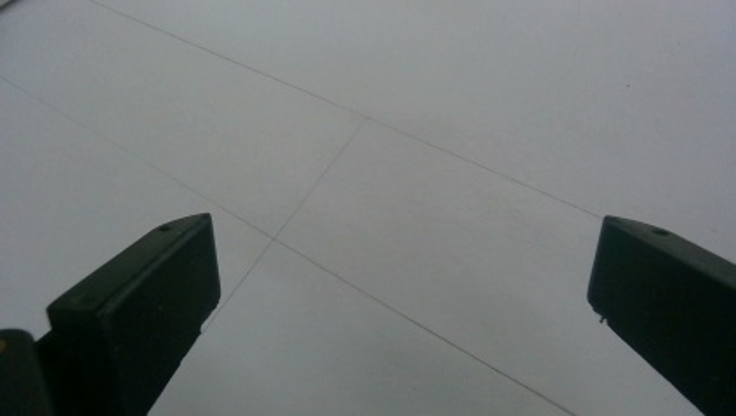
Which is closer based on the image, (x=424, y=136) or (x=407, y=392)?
(x=407, y=392)

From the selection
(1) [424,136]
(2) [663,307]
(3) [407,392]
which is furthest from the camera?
(1) [424,136]

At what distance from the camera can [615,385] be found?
15.7cm

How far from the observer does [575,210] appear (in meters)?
0.194

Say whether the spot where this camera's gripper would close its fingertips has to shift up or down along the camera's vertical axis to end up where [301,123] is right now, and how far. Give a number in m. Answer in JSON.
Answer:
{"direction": "up", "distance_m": 0.058}

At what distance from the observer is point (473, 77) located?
0.791 ft

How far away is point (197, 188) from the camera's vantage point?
8.52 inches

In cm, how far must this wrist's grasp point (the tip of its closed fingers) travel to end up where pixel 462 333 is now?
8.4

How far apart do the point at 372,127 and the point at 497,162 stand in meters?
0.075

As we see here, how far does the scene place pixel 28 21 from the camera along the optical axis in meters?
0.300

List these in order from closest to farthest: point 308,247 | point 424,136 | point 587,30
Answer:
point 308,247
point 424,136
point 587,30

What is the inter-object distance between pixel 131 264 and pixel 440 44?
0.801 feet

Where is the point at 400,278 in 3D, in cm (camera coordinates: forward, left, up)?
(18.4, -1.6, -3.4)

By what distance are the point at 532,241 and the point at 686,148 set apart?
10.8cm

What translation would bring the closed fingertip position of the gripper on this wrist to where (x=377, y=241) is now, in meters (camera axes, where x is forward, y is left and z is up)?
(0.081, 0.004, -0.011)

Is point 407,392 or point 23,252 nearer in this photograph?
point 407,392

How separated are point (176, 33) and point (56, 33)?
98mm

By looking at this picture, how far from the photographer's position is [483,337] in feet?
0.555

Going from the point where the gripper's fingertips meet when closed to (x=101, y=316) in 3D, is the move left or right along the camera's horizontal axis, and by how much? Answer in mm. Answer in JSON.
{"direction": "left", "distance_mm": 48}

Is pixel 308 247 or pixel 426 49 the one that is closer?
pixel 308 247

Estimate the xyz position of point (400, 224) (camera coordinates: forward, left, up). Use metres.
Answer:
(0.197, -0.017, -0.009)

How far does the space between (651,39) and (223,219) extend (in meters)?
0.293

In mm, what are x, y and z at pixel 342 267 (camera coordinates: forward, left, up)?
(189, 12, -30)

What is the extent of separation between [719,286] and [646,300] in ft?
0.050

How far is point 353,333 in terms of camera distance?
0.570 ft

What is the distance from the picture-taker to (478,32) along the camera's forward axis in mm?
260

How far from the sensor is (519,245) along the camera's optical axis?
0.615 ft
